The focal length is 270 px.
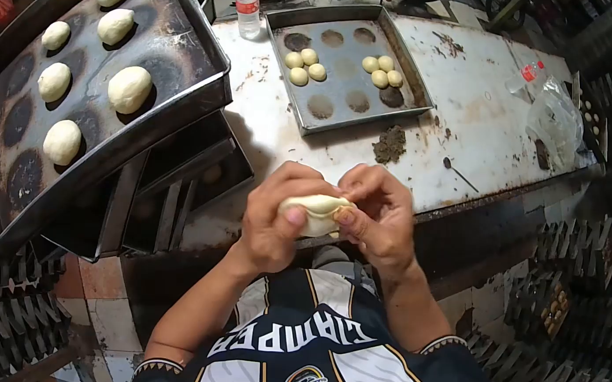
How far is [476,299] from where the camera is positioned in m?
1.696

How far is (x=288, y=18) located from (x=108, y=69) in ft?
2.076

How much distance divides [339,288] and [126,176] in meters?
0.367

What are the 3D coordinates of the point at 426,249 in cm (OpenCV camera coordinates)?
(85.0, 40.7, 174.3)

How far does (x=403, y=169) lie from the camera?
0.745 metres

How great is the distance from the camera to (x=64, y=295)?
4.534ft

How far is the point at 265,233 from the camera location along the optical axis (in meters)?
0.258

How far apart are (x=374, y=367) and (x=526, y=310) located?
6.918 feet

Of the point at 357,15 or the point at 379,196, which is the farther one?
the point at 357,15

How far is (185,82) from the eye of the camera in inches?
10.46

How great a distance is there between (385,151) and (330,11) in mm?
509

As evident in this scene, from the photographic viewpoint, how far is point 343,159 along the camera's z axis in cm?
73.0

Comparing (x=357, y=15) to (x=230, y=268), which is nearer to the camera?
(x=230, y=268)

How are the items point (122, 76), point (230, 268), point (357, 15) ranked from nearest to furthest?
point (122, 76)
point (230, 268)
point (357, 15)

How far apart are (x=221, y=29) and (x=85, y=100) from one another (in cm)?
62.4

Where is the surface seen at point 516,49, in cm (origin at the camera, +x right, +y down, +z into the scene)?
(114.4, -75.9, 97.2)

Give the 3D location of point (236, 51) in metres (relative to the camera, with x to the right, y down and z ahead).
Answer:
(-0.206, -0.421, 0.717)

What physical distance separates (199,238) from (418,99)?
2.491 ft

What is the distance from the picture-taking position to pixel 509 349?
3.598 feet

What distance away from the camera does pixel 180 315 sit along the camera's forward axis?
0.320m

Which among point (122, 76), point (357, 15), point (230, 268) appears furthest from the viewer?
point (357, 15)

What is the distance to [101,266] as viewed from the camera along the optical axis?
4.603 ft

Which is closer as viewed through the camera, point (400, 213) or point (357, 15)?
point (400, 213)
